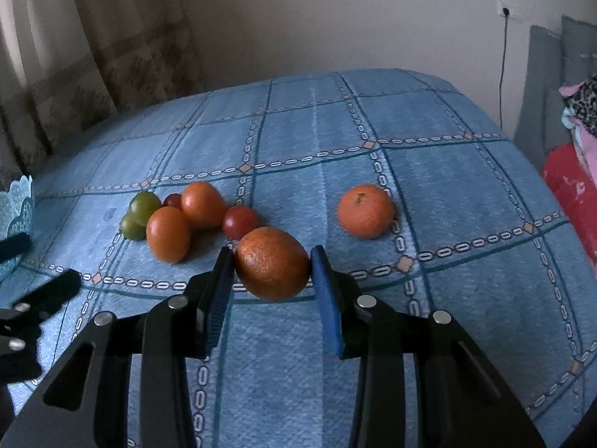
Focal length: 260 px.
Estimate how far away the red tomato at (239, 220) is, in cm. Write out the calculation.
True size ~ 2.8 cm
Edge pixels: (223, 231), (254, 210)
Apparent size = sqrt((254 - 223)**2 + (231 - 210)**2) = 37 px
Distance from the camera = focal length * true size / apparent size = 260 * 2.8 / 37 = 19.7 cm
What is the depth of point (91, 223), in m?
0.243
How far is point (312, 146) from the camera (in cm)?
26.3
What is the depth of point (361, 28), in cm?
87.3
